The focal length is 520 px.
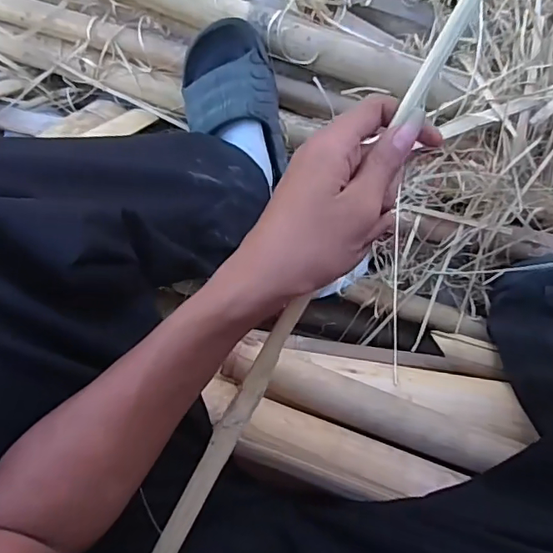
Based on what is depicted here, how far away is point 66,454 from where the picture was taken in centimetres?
29.3

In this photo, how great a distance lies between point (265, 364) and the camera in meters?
0.332

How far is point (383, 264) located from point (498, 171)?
6.85 inches

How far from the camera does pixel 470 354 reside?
1.898 ft

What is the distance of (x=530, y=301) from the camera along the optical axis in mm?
599

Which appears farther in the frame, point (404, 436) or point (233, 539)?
point (404, 436)

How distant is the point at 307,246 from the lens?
0.266 meters

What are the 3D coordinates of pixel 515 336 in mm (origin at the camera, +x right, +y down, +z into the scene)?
(247, 62, 551)

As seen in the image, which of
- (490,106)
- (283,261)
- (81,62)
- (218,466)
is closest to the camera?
(283,261)

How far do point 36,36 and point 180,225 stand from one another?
0.397 m

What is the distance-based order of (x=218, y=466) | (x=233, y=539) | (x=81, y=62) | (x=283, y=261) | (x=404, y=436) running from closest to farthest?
1. (x=283, y=261)
2. (x=218, y=466)
3. (x=233, y=539)
4. (x=404, y=436)
5. (x=81, y=62)

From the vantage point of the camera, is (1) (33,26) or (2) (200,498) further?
(1) (33,26)

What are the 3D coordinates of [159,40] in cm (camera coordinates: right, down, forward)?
(-14.6, -29.6, 63.8)

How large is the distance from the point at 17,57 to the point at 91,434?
0.585 m

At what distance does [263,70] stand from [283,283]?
42.5cm

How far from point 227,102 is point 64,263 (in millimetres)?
370

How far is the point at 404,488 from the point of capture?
45.8 centimetres

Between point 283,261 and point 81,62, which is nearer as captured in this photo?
point 283,261

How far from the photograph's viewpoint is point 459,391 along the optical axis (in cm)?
53.1

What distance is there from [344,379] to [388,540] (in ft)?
0.430

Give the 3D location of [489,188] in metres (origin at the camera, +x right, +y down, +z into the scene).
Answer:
(0.247, -0.103, 0.611)

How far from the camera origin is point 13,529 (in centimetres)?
28.7

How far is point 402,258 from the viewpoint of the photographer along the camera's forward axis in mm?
664
